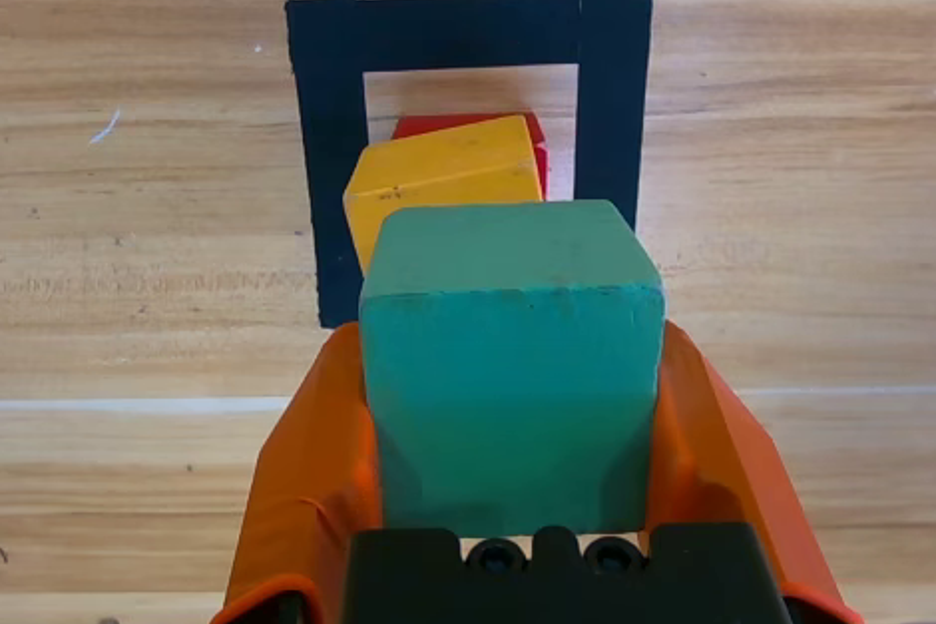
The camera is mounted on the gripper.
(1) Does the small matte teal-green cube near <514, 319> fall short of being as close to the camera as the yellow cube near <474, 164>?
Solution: no
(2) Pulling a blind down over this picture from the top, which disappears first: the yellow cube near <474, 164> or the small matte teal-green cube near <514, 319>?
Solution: the yellow cube
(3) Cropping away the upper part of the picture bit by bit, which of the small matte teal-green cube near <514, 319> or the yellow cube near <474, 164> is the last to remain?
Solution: the small matte teal-green cube
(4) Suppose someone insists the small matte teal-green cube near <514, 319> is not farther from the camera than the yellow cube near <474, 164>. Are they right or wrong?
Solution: right
